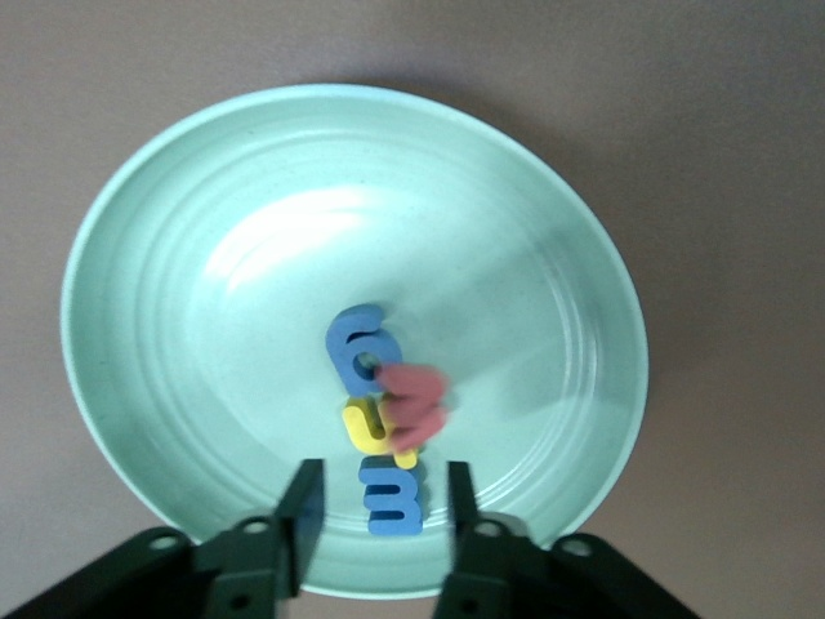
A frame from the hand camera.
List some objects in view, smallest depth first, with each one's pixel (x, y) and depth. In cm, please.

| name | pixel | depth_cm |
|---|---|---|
| blue foam letter | [357, 330] | 17.9 |
| light green plate | [204, 284] | 18.4 |
| yellow foam letter | [369, 432] | 19.5 |
| blue foam letter | [391, 493] | 20.9 |

